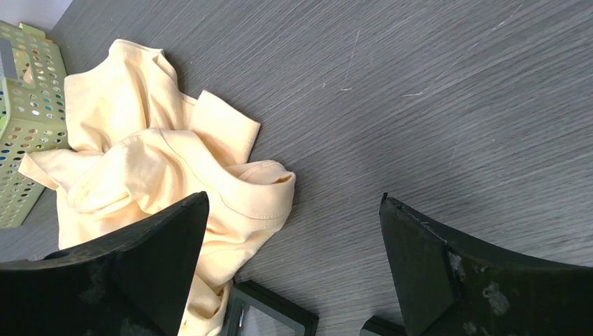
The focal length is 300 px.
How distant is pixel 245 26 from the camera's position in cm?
28.0

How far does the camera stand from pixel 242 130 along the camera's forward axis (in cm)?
25.8

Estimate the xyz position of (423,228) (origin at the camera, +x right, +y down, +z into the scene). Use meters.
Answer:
(0.041, 0.020, 0.099)

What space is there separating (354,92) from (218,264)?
17.5 cm

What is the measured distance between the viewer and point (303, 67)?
242 millimetres

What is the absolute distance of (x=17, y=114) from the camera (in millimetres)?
367

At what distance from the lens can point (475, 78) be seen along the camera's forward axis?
0.177 meters

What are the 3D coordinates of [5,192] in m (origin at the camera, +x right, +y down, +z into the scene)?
(-0.436, 0.035, 0.446)

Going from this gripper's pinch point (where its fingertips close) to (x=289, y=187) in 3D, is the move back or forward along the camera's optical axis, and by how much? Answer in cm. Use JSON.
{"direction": "forward", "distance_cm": 6.7}

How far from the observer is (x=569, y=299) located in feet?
0.164

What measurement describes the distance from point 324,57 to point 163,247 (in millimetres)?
184

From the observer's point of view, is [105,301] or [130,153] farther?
[130,153]

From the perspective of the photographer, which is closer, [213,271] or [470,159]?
[470,159]

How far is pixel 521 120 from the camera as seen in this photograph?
0.538ft

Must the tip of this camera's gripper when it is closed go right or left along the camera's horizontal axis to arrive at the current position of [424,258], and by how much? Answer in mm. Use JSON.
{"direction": "right", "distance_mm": 44}

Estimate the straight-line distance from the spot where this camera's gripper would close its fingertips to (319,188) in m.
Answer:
0.079

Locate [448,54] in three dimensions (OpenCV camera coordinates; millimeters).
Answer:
(93, -71, 186)

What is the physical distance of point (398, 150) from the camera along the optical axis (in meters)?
0.197

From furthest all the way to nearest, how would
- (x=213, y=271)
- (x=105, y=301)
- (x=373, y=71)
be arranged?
(x=213, y=271) > (x=373, y=71) > (x=105, y=301)

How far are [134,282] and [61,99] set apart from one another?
1.561ft

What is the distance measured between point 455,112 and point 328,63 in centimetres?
9.9

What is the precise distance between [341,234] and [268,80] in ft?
0.466

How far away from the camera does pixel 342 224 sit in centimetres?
21.4

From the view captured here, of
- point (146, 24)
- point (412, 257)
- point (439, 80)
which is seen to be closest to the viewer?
point (412, 257)

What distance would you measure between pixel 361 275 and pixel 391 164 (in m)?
0.077

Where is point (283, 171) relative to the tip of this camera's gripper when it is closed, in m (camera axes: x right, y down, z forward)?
(-0.008, -0.015, 0.082)

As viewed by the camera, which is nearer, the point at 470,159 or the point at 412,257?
the point at 412,257
